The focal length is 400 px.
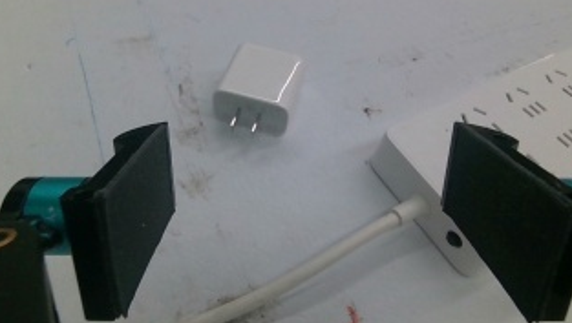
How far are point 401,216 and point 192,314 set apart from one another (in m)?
0.112

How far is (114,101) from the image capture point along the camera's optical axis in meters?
0.250

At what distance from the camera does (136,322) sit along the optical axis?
177 millimetres

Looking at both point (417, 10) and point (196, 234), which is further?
point (417, 10)

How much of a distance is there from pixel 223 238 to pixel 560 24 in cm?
36.9

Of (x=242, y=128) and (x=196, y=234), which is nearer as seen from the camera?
(x=196, y=234)

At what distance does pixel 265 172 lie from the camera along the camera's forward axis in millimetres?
232

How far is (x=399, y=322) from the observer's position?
0.192 m

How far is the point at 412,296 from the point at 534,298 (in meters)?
0.130

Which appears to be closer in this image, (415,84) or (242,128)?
(242,128)

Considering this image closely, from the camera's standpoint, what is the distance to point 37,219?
7.4 cm

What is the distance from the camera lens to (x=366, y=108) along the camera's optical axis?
272 mm

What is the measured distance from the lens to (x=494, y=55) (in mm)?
326

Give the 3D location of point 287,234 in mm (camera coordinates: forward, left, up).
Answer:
(211, -1, -38)

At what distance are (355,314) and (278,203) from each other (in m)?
0.068

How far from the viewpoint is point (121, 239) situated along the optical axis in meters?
0.077

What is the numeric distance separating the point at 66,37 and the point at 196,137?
0.136 meters

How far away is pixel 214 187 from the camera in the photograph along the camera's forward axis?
8.76 inches

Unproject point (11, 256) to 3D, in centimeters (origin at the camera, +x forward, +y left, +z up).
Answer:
(6.0, 4.2, -1.5)

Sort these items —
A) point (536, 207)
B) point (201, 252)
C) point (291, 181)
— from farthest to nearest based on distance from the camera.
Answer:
point (291, 181) > point (201, 252) > point (536, 207)

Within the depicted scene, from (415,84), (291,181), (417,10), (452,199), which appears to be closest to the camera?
(452,199)

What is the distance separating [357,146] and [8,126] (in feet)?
0.694

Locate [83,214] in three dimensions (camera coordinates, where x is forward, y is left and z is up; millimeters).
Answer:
(70, 37, -9)
